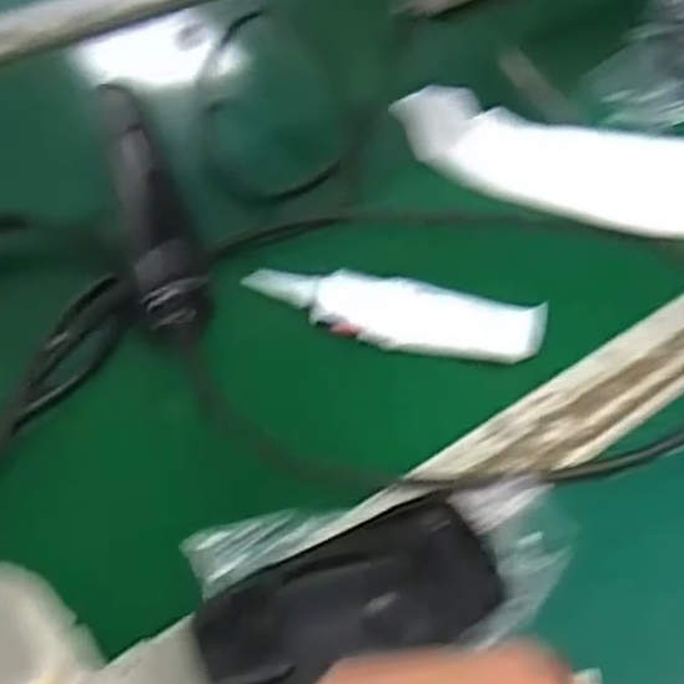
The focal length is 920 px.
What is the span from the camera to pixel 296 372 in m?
0.507

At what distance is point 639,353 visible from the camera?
449 mm

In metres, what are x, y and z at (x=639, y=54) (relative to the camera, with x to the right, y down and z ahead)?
(0.206, -0.199, 0.623)

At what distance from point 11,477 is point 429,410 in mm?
225

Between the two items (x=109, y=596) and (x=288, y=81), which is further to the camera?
(x=288, y=81)

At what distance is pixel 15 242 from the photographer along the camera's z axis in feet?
1.685

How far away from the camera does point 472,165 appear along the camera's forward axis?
0.543m

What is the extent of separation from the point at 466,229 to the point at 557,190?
5.9cm

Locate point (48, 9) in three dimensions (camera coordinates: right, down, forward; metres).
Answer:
(-0.201, -0.227, 0.636)

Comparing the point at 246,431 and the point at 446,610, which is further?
the point at 246,431

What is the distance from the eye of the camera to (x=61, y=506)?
16.91 inches

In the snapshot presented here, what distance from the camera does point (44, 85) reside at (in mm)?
581

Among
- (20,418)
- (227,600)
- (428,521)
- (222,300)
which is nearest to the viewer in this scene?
(227,600)

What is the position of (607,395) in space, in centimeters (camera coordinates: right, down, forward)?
(12.8, 2.6, 43.9)

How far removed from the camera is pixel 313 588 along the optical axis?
354mm

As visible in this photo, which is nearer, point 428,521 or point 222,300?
point 428,521

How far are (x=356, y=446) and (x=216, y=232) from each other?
0.461 feet

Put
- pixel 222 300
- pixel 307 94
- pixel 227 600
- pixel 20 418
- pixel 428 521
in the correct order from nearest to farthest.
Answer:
pixel 227 600 < pixel 428 521 < pixel 20 418 < pixel 222 300 < pixel 307 94

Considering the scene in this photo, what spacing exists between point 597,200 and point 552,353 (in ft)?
0.308

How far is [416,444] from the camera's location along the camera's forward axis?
1.718 ft

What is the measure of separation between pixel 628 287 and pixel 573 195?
6.3 cm

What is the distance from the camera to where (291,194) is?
536mm

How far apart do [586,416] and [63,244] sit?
0.988 ft
